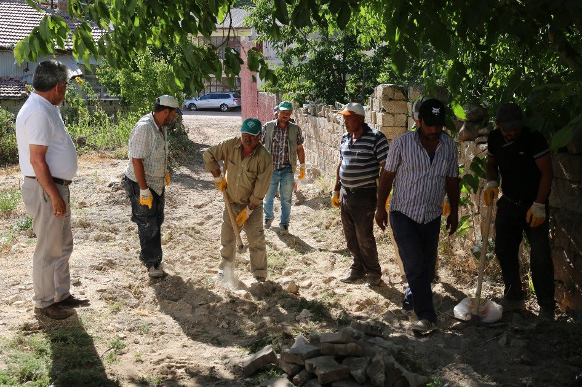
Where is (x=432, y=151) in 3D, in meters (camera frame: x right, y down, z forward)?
(1.18, -0.35, 4.87)

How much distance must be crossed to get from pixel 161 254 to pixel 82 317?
148 cm

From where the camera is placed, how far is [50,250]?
15.9 feet

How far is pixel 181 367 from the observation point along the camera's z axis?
4.30 m

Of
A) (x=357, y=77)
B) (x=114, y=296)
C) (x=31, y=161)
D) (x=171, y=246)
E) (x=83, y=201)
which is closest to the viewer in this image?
(x=31, y=161)

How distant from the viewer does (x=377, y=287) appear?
20.2 feet

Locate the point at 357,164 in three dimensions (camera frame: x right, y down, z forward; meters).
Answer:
(0.68, -0.29, 6.01)

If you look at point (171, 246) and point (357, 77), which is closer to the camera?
point (171, 246)

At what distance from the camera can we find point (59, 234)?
486cm

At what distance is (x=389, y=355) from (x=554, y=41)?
2.68 metres

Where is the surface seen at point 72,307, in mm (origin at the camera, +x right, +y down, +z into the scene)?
(-1942, 1013, 5196)

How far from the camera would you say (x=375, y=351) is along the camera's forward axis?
3964mm

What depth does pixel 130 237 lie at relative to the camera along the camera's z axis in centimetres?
772

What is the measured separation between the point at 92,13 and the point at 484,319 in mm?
3909

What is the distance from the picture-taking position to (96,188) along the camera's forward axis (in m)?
10.0

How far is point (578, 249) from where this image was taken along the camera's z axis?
15.7 feet

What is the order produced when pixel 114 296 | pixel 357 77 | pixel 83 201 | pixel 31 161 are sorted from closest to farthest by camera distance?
pixel 31 161 < pixel 114 296 < pixel 83 201 < pixel 357 77

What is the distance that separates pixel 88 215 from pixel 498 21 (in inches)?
250

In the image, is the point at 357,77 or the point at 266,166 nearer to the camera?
the point at 266,166

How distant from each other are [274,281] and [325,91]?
7767 millimetres

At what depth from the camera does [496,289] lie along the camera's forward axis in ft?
18.2

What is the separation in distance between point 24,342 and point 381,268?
3816 millimetres

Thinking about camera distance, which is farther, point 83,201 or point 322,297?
point 83,201
